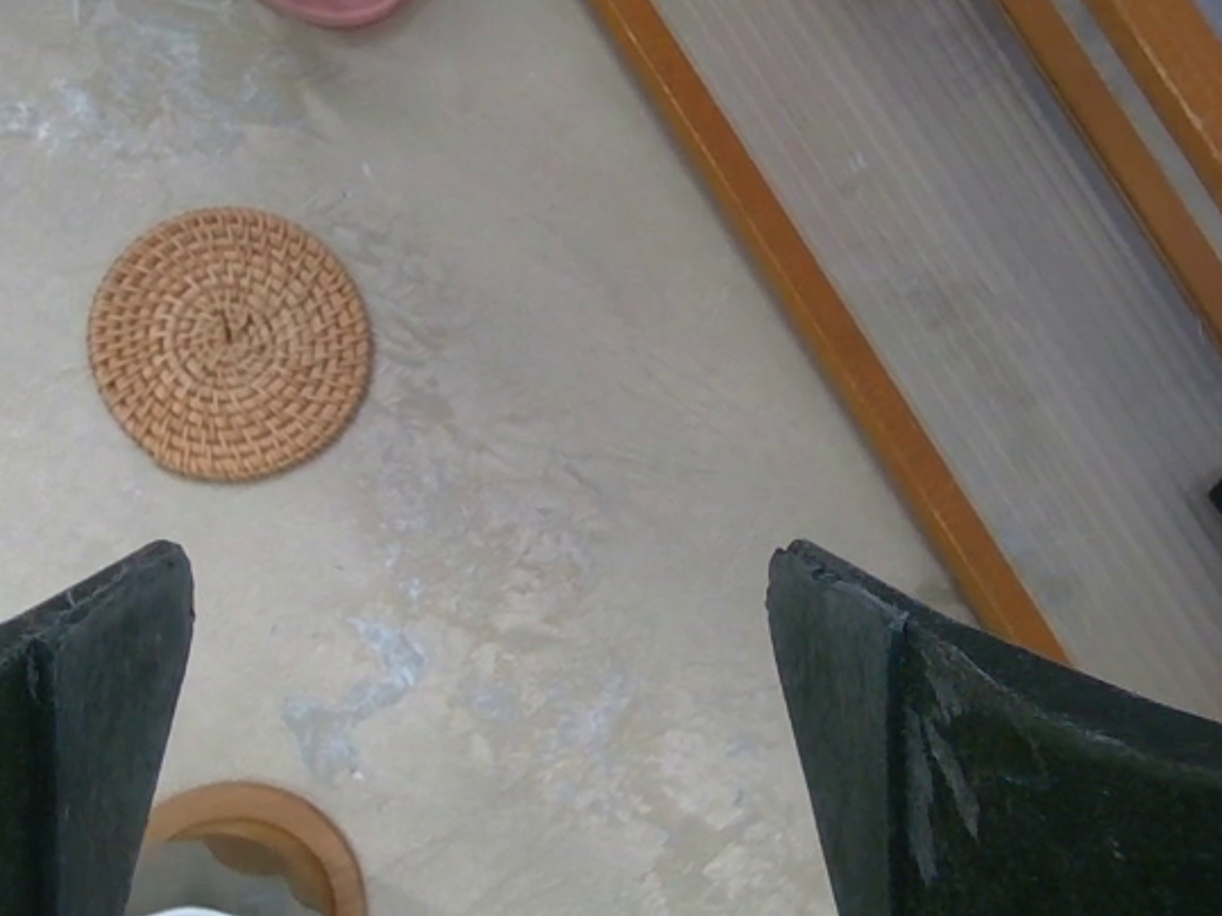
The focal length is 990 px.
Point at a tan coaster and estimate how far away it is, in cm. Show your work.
Position in the image: (227, 309)
Edge pixels: (107, 405), (352, 282)
Size in the image = √((352 - 107)² + (405 - 282)²) = 274 px
Actual size ≈ 9.6 cm
Distance from the camera = focal length × actual size / size in the image = 990 × 9.6 / 274 = 34.7 cm
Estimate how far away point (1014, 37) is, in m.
0.436
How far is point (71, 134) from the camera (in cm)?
35.5
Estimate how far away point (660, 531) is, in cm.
37.5
